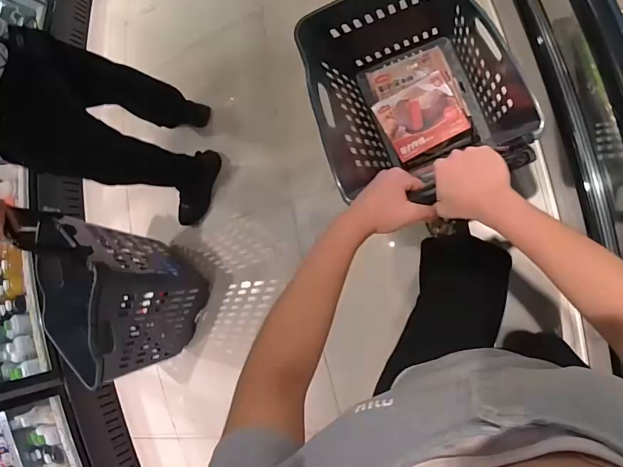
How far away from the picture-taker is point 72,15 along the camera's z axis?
165.5cm

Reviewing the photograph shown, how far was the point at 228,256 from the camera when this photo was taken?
153.4 centimetres

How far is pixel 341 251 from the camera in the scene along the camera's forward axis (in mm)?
480

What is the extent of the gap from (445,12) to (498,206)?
0.80 meters

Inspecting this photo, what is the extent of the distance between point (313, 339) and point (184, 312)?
108.8 cm

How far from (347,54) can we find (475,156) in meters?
0.74

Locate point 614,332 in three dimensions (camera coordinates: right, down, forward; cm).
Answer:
(25.9, 8.4, 30.5)

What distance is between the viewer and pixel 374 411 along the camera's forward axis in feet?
0.85

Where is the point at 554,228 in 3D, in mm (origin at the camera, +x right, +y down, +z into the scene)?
(234, -8, 379)

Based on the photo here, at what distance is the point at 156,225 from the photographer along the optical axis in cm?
166.7

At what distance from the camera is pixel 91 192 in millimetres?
1734

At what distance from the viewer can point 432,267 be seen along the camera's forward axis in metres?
1.03

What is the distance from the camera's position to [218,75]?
4.930 feet

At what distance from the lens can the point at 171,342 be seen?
1444 millimetres

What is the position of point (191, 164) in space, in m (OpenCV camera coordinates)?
(-0.440, -0.250, 1.541)
